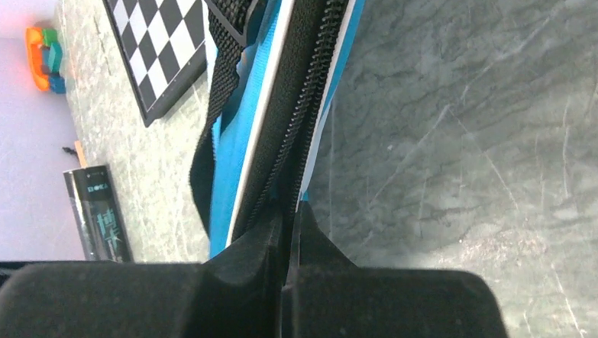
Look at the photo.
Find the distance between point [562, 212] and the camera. The camera is 165 mm from point [562, 212].
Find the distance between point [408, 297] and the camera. The camera is 31 mm from point [408, 297].
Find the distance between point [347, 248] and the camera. The camera is 268 mm from point [347, 248].
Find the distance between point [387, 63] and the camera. The camera is 213 mm from point [387, 63].
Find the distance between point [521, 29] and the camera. The camera is 161 mm from point [521, 29].
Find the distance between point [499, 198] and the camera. The camera is 184 mm from point [499, 198].
